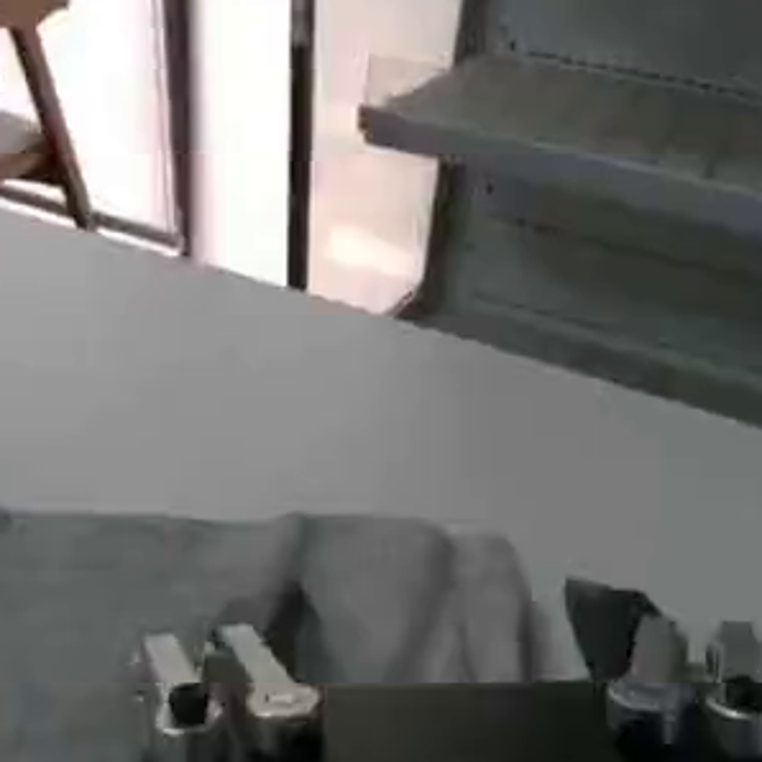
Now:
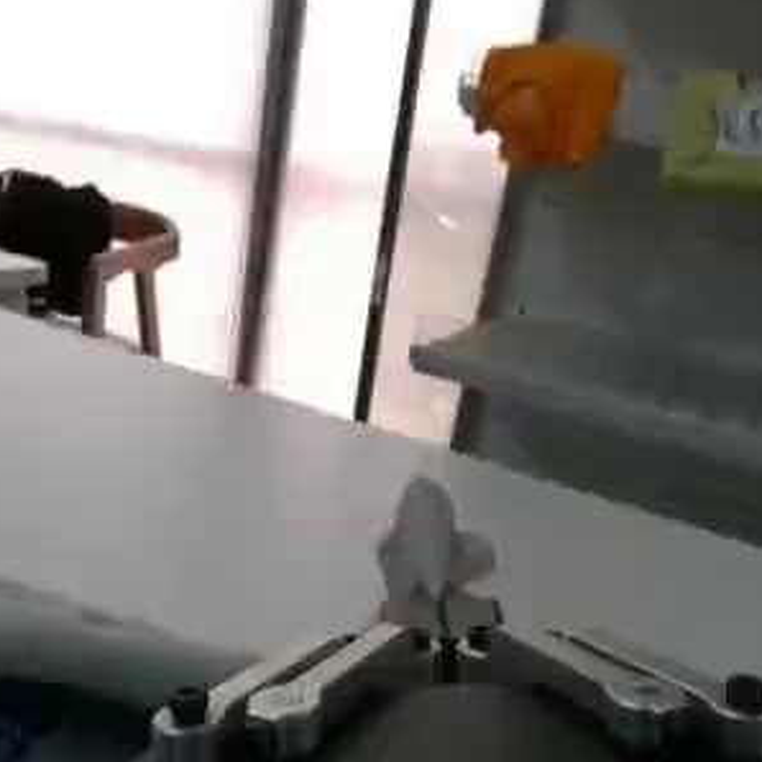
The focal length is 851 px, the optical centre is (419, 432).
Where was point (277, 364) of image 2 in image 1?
[217, 138]
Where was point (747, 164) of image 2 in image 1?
out of view
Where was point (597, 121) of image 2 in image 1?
out of view
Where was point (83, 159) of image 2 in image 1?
out of view
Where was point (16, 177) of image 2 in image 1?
out of view
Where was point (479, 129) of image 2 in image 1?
out of view
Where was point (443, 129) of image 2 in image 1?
out of view
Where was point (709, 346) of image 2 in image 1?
out of view
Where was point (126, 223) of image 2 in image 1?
out of view
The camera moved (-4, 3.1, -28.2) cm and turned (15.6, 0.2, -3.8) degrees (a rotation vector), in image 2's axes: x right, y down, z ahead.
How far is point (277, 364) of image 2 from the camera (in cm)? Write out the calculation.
In image 1: (217, 138)
Lens distortion: small
Without the rotation = (217, 138) rotated by (-15.6, -0.2, 3.8) degrees = (236, 368)
Disparity in x = 236 − 277 = -41 px
Pixels from centre = 236 − 419 = -183 px
Depth = (focal length × move right − pixels from centre × move ahead) ÷ disparity = (851 × (-4) − (-183) × (-28.2)) ÷ (-41) = (-3404 − 5160.6) ÷ (-41) = -8564.6 ÷ (-41) = 208.9 cm
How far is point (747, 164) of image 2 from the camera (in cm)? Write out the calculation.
In image 1: out of view, so can't triangulate
Depth ≈ 98.3 cm
